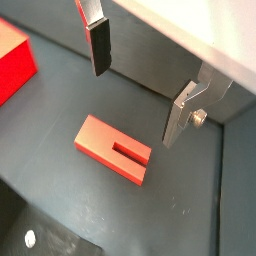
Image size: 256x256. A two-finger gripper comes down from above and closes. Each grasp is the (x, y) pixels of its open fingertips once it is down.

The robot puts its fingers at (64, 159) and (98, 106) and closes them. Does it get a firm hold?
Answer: No

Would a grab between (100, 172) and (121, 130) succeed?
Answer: Yes

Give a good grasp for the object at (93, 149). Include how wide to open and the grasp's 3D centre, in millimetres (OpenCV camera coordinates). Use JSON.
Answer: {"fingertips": [[102, 175], [121, 129]], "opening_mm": 63, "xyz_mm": [-17, 25, 225]}

